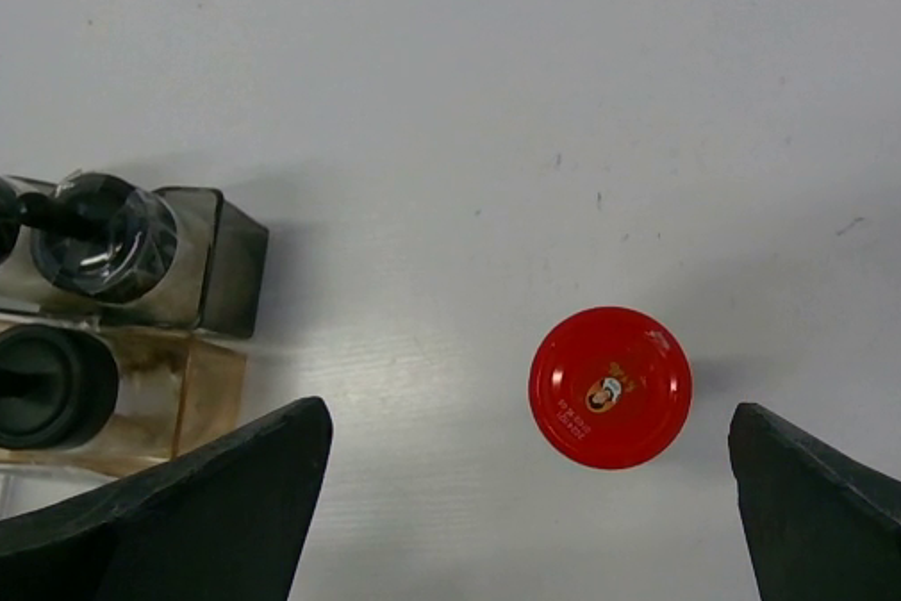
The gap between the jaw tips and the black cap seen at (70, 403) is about 27.9 centimeters.
